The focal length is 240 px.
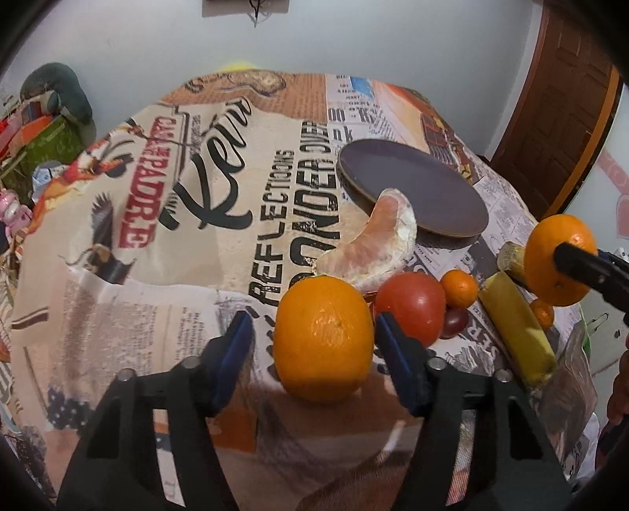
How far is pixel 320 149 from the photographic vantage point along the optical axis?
302 millimetres

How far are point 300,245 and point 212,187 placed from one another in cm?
11.5

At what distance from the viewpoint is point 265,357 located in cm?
12.6

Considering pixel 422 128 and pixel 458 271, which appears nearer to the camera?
pixel 458 271

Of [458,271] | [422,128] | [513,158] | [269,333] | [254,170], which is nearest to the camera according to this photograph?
[269,333]

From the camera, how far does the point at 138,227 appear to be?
0.593 feet

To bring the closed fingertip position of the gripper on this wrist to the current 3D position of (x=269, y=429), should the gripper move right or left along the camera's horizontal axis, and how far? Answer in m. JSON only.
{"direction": "left", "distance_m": 0.024}

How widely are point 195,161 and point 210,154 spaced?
2.6cm

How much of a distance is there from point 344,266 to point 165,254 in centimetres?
13.4

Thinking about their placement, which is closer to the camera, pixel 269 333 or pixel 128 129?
pixel 269 333

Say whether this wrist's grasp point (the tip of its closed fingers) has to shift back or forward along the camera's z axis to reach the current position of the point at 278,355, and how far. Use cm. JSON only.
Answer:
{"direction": "back", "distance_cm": 3.0}

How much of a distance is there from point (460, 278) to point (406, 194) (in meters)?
0.13

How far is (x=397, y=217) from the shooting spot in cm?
17.7

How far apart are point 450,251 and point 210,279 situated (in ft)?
0.69

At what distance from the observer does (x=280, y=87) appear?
41.2cm

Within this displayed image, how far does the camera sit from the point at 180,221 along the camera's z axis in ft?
0.59

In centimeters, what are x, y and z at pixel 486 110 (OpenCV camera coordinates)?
(139.4, -116.5, 134.0)

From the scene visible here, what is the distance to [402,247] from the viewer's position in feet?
0.54

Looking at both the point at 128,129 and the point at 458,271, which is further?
the point at 128,129

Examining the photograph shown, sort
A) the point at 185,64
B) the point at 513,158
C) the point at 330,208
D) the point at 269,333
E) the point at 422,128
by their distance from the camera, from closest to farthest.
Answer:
the point at 269,333
the point at 330,208
the point at 422,128
the point at 185,64
the point at 513,158

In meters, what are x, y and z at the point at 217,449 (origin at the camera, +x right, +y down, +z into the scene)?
(-0.051, 0.103, 0.087)

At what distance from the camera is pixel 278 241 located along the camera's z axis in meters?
0.19

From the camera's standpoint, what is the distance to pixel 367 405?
4.56 inches

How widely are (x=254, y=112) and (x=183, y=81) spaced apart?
1013 millimetres

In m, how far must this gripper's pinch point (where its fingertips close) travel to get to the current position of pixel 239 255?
0.08

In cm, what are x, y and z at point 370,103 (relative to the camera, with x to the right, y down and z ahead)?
(11.4, -31.0, 42.4)

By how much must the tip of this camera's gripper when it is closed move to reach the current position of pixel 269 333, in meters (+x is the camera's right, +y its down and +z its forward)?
(-0.027, 0.013, 0.007)
